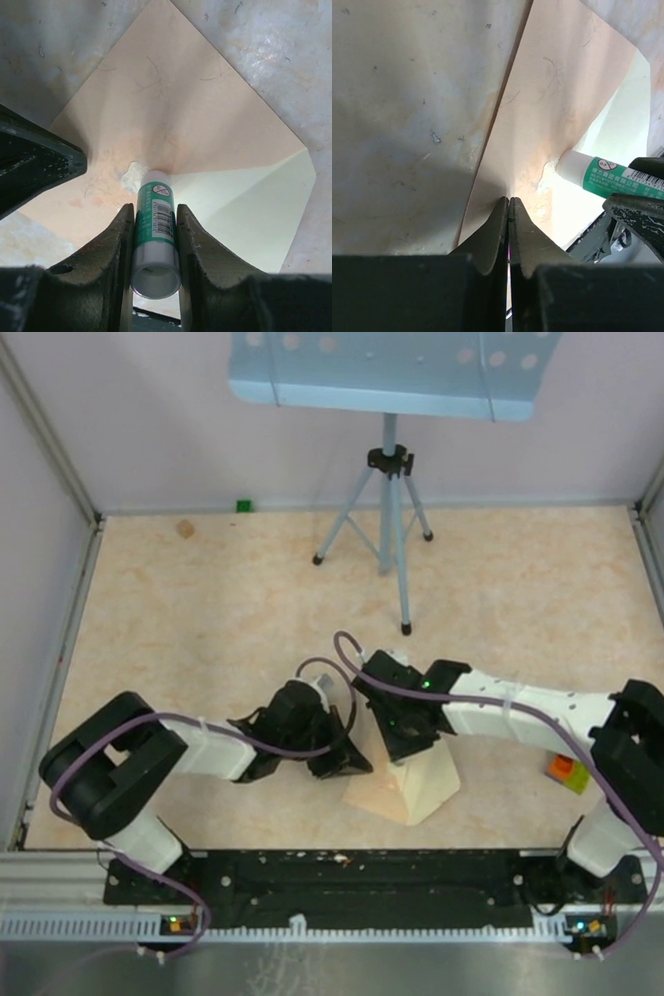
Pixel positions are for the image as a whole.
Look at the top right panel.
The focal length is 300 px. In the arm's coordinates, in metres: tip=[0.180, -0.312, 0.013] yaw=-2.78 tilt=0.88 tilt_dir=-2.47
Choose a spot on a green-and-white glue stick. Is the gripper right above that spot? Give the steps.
Green-and-white glue stick: at (626, 182)
Going straight down, the gripper lands at: (502, 201)
Gap right in the image ≈ 0.038 m
Gap up in the image ≈ 0.013 m
Image right, in the arm's axes = (cos(yaw), sin(yaw)) = (cos(-2.78), sin(-2.78)) = (-0.935, -0.354)
Image up, in the arm's axes = (-sin(yaw), cos(yaw)) = (0.354, -0.935)
Move = gap right · image right + gap up · image up = 0.038 · (-0.935, -0.354) + 0.013 · (0.354, -0.935) = (-0.031, -0.026) m
Goal = tip + move = (0.180, -0.312) + (-0.031, -0.026) = (0.149, -0.338) m
Length of the move = √((-0.031)² + (-0.026)²) = 0.040 m
Lined up (within 0.02 m)? 0.040 ≥ 0.02, so no
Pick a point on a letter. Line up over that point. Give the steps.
Letter: at (626, 118)
Going straight down, the gripper lands at: (502, 201)
Gap right in the image ≈ 0.142 m
Gap up in the image ≈ -0.006 m (measured in the arm's xy plane; from this camera angle, the point appears above the landing spot)
Image right, in the arm's axes = (cos(yaw), sin(yaw)) = (cos(-2.78), sin(-2.78)) = (-0.935, -0.354)
Image up, in the arm's axes = (-sin(yaw), cos(yaw)) = (0.354, -0.935)
Move = gap right · image right + gap up · image up = 0.142 · (-0.935, -0.354) + (-0.006) · (0.354, -0.935) = (-0.135, -0.045) m
Goal = tip + move = (0.180, -0.312) + (-0.135, -0.045) = (0.045, -0.357) m
Length of the move = √((-0.135)² + (-0.045)²) = 0.142 m
Lined up before moving (within 0.02 m)? 0.142 ≥ 0.02, so no
